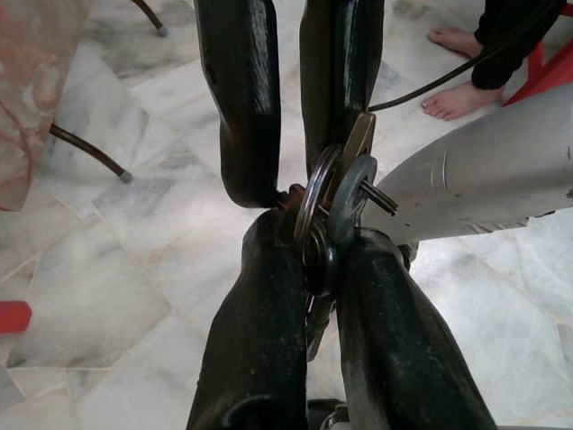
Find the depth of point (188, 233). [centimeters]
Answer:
86.5
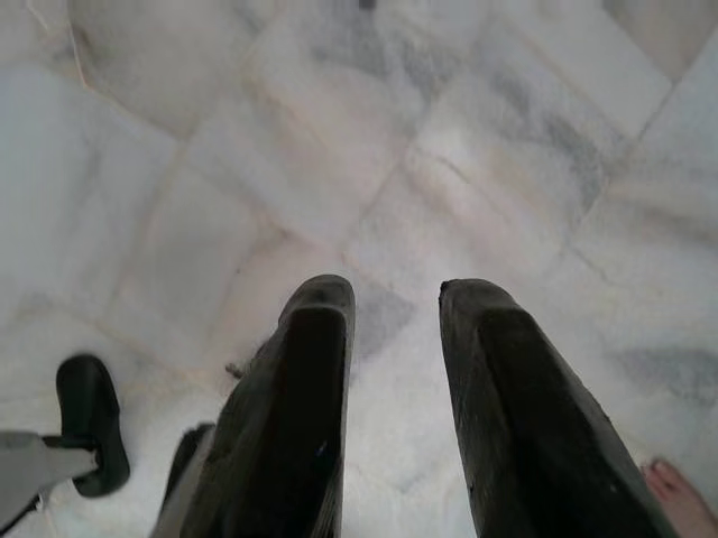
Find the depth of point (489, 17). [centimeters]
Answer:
68.3
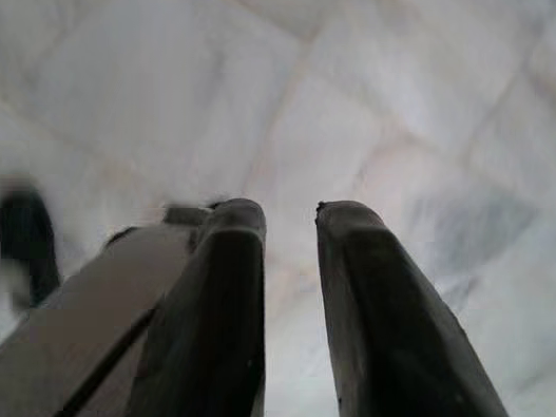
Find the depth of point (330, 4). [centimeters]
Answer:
59.4
